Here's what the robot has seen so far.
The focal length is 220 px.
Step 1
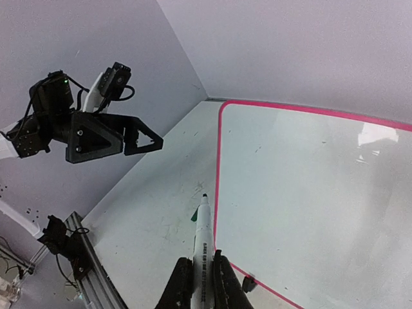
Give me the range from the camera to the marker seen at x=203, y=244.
about 0.102 meters

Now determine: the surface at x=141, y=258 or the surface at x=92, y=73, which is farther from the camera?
the surface at x=92, y=73

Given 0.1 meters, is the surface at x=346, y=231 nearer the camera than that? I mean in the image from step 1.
no

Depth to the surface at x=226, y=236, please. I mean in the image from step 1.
about 0.360 meters

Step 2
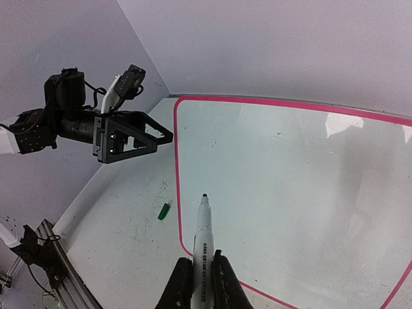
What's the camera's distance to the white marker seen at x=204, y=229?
about 0.112 meters

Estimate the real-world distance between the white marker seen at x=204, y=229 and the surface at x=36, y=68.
about 0.758 meters

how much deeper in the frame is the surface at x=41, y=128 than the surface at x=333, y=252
about 0.100 meters

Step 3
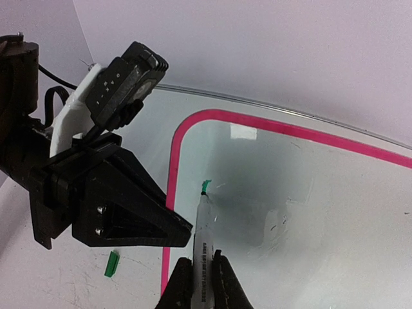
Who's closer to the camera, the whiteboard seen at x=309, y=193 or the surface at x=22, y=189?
the whiteboard seen at x=309, y=193

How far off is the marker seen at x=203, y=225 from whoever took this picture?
about 0.112 meters

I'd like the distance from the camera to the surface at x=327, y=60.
about 0.389 meters

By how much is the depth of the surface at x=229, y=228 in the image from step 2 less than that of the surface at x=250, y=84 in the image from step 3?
0.218 meters

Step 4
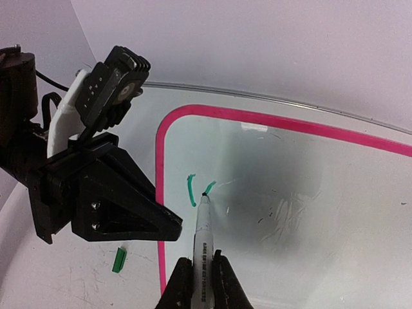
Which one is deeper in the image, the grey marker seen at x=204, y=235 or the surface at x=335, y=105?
the surface at x=335, y=105

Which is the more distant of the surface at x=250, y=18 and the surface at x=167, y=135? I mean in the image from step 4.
the surface at x=250, y=18

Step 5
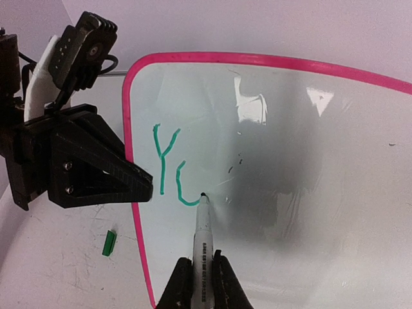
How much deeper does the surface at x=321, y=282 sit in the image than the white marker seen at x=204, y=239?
about 0.031 meters

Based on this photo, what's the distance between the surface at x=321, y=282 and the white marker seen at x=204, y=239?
about 0.113 meters

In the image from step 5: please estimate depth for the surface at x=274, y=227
about 0.129 meters

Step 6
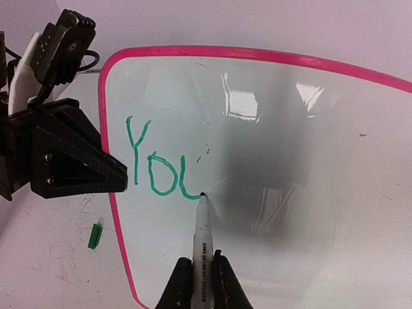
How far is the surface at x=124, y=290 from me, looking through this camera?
about 0.265 meters

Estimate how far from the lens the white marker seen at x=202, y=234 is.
about 0.107 meters

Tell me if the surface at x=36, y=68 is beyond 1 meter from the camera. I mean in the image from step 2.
no

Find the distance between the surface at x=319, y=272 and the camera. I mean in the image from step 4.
about 0.129 meters

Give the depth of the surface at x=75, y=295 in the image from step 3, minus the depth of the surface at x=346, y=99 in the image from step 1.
-0.255 meters

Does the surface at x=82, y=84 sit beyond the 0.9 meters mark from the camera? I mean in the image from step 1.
no

